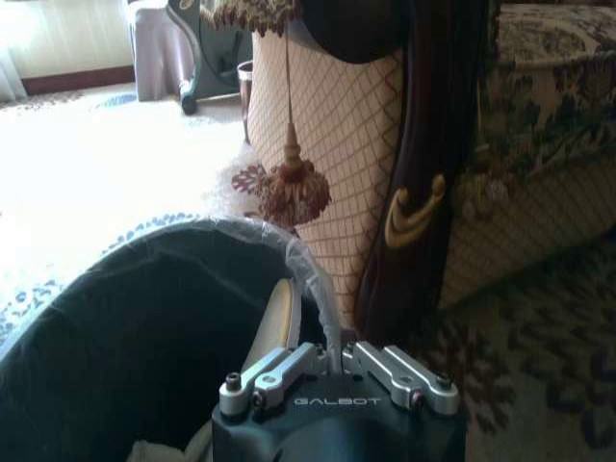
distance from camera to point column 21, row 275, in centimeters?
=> Depth: 90.3 cm.
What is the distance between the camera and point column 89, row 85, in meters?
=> 2.422 m or so.
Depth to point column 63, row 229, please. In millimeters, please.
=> 1060 mm from the camera.
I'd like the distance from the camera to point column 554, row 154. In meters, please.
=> The depth is 0.550 m.
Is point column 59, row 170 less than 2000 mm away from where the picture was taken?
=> yes
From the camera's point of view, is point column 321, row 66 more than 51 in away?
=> no
